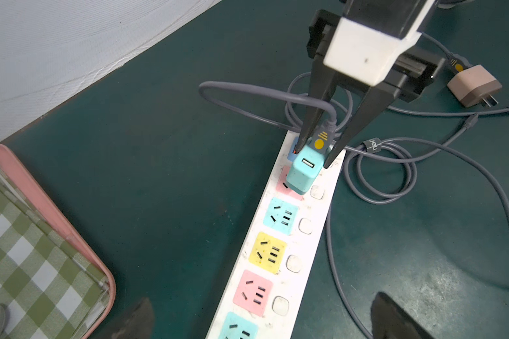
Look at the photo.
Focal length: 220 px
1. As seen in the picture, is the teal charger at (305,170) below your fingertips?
no
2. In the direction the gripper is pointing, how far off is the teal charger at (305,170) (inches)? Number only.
5.1
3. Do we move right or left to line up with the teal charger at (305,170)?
right
